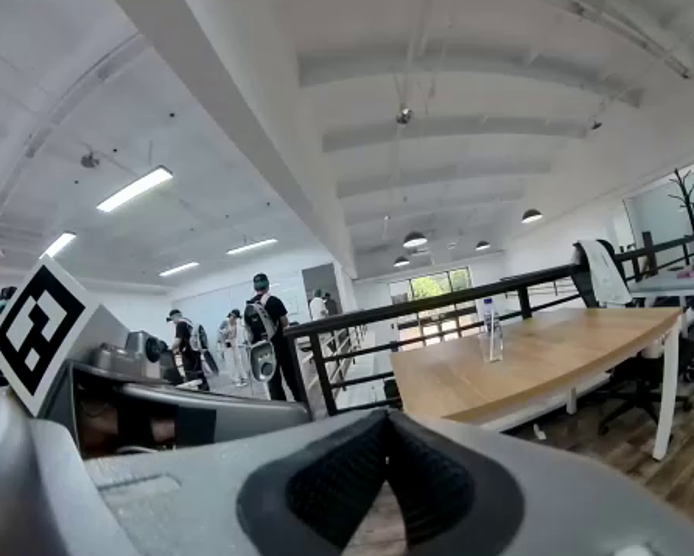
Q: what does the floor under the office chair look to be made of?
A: Wood or wood-look planks
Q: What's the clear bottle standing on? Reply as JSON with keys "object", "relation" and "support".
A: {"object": "clear bottle", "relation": "on", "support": "table"}
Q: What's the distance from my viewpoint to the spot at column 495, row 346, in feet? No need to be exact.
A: 2 ft
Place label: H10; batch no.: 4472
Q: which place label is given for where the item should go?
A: H10
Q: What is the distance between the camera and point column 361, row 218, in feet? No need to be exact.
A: 20 ft
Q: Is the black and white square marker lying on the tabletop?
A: No
